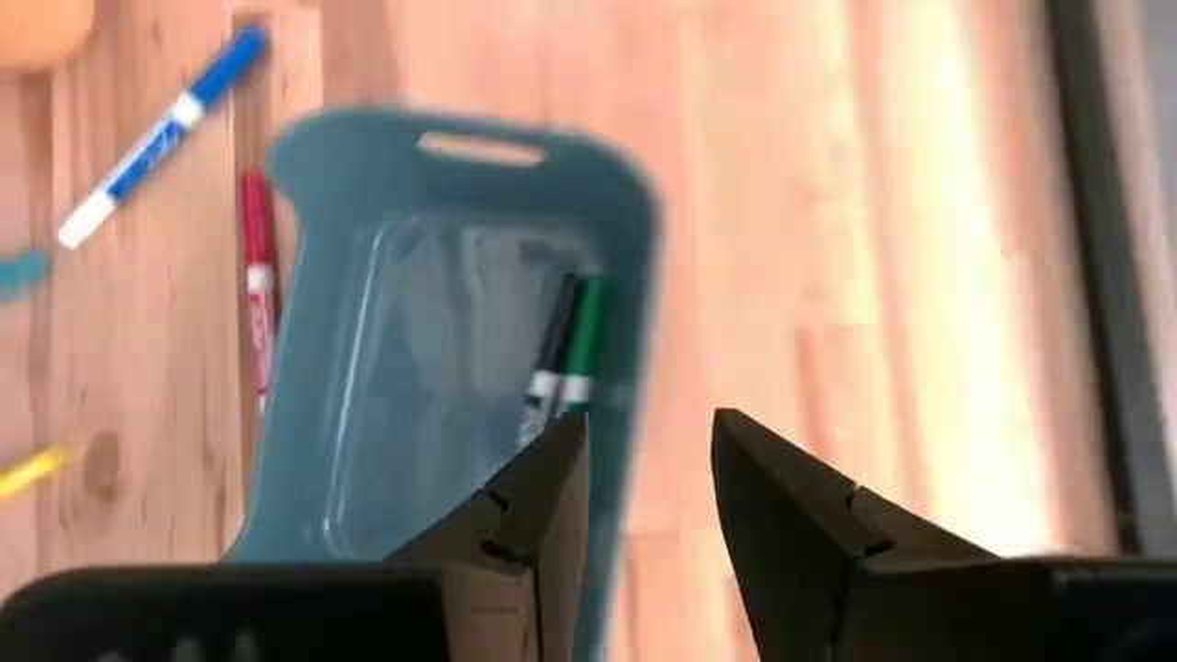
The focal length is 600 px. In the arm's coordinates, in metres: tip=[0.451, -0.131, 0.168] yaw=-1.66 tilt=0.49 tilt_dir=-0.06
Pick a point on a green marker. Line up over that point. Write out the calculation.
Green marker: pixel (578, 370)
Going straight down, the gripper lands at: (633, 421)
Error right in the image ≈ -0.022 m
Error up in the image ≈ 0.022 m
Image right, in the arm's axes = (cos(yaw), sin(yaw)) = (cos(-1.66), sin(-1.66)) = (-0.089, -0.996)
Image up, in the arm's axes = (-sin(yaw), cos(yaw)) = (0.996, -0.089)
Move = error right × image right + error up × image up = -0.022 × (-0.089, -0.996) + 0.022 × (0.996, -0.089) = (0.024, 0.020) m
Target = tip + move = (0.451, -0.131) + (0.024, 0.020) = (0.475, -0.111) m
Distance to move = √(0.024² + 0.020²) = 0.031 m
Lined up before moving (within 0.02 m)? 0.031 ≥ 0.02, so no
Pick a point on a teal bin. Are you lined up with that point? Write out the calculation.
Teal bin: pixel (455, 208)
Going straight down, the gripper lands at: (633, 421)
Error right in the image ≈ -0.081 m
Error up in the image ≈ 0.098 m
Image right, in the arm's axes = (cos(yaw), sin(yaw)) = (cos(-1.66), sin(-1.66)) = (-0.089, -0.996)
Image up, in the arm's axes = (-sin(yaw), cos(yaw)) = (0.996, -0.089)
Move = error right × image right + error up × image up = -0.081 × (-0.089, -0.996) + 0.098 × (0.996, -0.089) = (0.105, 0.072) m
Target = tip + move = (0.451, -0.131) + (0.105, 0.072) = (0.556, -0.059) m
Distance to move = √(0.105² + 0.072²) = 0.127 m
Lined up (within 0.02 m)? 0.127 ≥ 0.02, so no
